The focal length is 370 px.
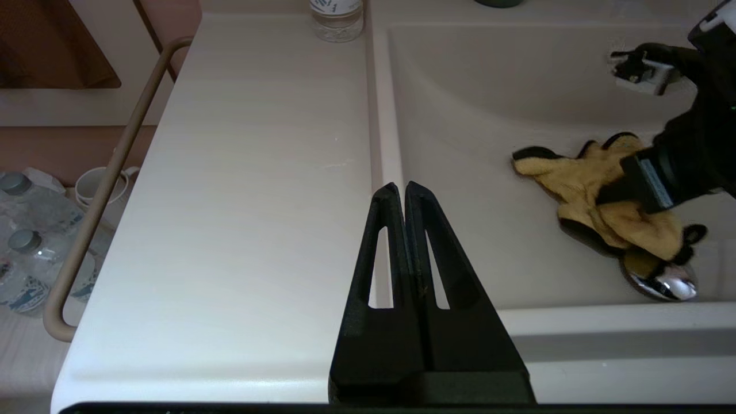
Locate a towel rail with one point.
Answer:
[98,196]

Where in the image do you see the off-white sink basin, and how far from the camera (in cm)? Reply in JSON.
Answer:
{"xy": [489, 114], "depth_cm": 47.0}

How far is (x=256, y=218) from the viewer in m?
0.303

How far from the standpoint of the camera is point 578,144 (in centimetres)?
47.9

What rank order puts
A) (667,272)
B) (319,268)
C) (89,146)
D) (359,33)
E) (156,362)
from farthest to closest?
1. (89,146)
2. (359,33)
3. (667,272)
4. (319,268)
5. (156,362)

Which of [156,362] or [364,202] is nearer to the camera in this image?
[156,362]

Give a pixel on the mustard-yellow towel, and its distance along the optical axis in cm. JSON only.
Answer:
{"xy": [580, 178], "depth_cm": 39.8}

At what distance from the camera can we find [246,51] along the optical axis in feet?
1.451

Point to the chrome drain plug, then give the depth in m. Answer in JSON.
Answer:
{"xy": [662, 284], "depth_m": 0.350}

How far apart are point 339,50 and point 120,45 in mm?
314

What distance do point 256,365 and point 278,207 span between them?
12.7 cm

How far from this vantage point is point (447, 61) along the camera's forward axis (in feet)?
1.401

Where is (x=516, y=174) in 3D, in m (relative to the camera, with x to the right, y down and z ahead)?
(0.175, -0.044, 0.438)

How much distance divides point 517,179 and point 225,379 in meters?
0.362

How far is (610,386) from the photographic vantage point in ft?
0.833

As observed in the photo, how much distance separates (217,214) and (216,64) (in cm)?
21.4

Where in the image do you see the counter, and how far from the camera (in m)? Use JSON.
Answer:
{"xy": [248, 173], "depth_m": 0.330}

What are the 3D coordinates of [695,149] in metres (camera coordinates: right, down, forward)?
(0.250, -0.048, 0.280)

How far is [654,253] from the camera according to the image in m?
0.349

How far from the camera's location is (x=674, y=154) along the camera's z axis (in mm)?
295

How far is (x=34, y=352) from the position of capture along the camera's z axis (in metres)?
0.539

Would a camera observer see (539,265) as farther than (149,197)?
Yes
